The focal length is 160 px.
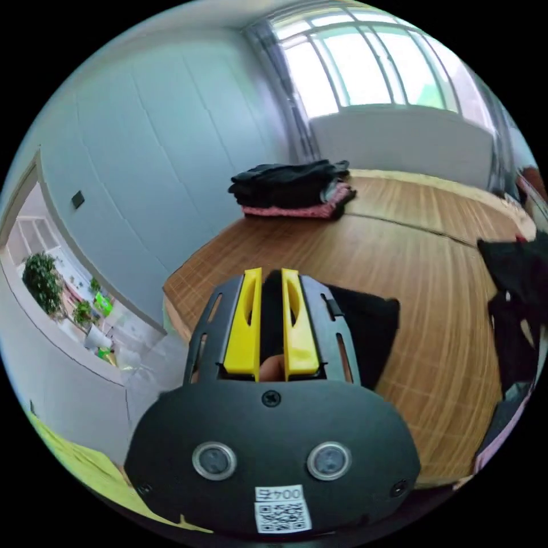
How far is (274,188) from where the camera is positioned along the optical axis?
0.614 meters

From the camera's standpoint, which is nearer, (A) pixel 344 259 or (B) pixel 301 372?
(B) pixel 301 372

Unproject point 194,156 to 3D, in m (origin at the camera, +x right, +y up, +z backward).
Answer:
(-0.666, 1.008, -0.988)

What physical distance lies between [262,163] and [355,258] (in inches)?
64.70

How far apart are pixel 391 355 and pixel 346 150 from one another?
2.066m

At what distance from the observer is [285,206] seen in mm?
664

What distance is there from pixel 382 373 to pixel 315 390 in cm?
29.1

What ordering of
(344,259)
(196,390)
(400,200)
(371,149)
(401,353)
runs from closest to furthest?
(196,390)
(401,353)
(344,259)
(400,200)
(371,149)

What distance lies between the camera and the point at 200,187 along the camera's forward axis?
1133 mm

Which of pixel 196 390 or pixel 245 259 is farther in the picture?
pixel 245 259

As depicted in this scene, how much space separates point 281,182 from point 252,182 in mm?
161

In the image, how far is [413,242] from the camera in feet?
1.283

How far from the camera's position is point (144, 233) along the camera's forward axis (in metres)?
0.924

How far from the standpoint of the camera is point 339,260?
452 millimetres

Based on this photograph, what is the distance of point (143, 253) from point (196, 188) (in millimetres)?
672

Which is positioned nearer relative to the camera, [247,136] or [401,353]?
[401,353]

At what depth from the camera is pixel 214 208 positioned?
50.83 inches

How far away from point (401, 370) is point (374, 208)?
63.8cm

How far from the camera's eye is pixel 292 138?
5.223 feet

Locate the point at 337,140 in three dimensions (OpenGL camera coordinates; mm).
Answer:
(724, 1588, -1347)

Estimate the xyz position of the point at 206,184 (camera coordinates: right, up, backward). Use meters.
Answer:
(-0.594, 0.807, -1.157)

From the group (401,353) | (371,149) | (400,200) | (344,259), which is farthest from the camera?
(371,149)

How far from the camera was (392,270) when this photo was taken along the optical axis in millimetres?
362
